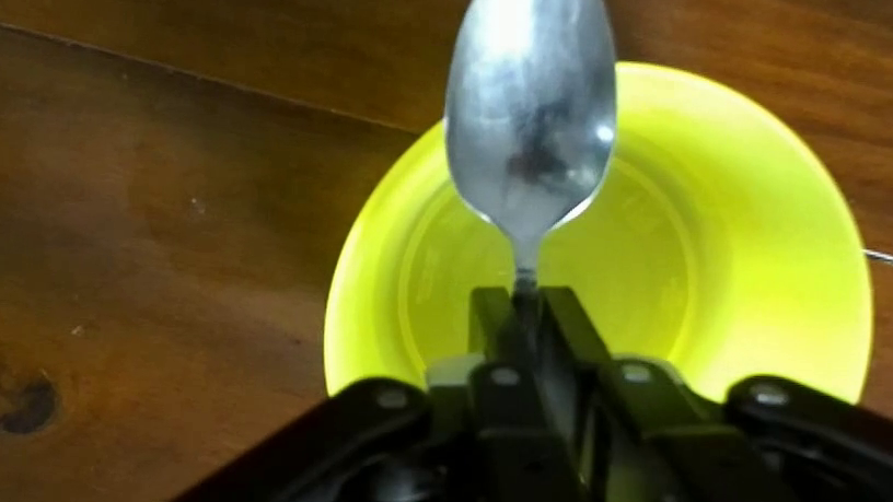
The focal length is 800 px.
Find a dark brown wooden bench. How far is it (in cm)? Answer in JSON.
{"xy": [58, 237], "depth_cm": 21.2}
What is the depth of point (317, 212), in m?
0.214
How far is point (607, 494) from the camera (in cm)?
12.6
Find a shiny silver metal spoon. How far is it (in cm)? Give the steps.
Pixel: (531, 94)
Opposite edges: (446, 102), (615, 119)
Span in the image = sqrt((615 - 446)^2 + (119 - 102)^2) = 170 px
Real span ≈ 3.3 cm
Distance = focal length * real span / span in the image = 800 * 3.3 / 170 = 15.5 cm
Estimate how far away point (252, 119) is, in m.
0.208
